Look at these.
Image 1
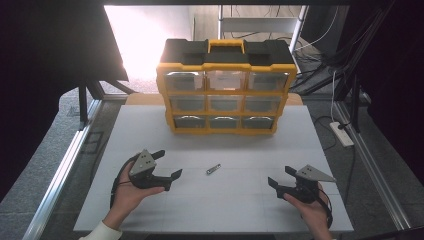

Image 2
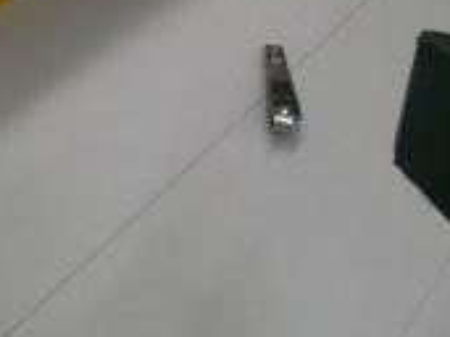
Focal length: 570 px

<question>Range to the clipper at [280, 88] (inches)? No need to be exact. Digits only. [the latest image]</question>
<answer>10</answer>
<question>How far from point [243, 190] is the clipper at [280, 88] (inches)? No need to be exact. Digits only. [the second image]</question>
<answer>2</answer>
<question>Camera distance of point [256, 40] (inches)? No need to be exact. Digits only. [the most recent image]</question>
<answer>11</answer>
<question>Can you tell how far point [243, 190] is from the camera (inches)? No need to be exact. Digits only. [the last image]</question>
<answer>9</answer>
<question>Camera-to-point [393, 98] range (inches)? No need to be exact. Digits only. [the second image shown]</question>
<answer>10</answer>
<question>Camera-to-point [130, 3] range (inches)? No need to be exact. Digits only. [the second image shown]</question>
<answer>11</answer>
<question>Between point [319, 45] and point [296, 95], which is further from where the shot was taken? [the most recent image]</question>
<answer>point [319, 45]</answer>
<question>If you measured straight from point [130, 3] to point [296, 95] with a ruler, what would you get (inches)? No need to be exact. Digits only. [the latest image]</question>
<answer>4</answer>
